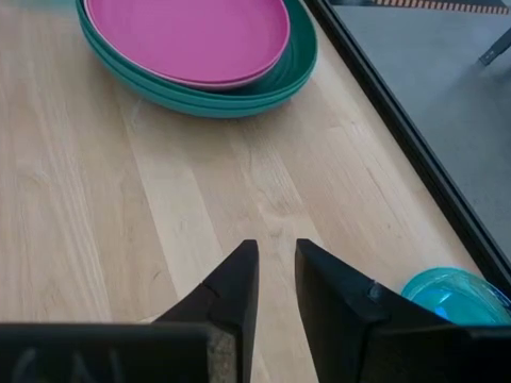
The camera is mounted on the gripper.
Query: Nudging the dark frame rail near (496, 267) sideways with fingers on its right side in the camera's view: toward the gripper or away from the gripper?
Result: Toward the gripper.
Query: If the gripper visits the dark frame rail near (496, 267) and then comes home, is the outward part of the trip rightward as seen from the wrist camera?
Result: Yes.
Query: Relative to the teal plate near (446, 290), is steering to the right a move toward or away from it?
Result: Toward.
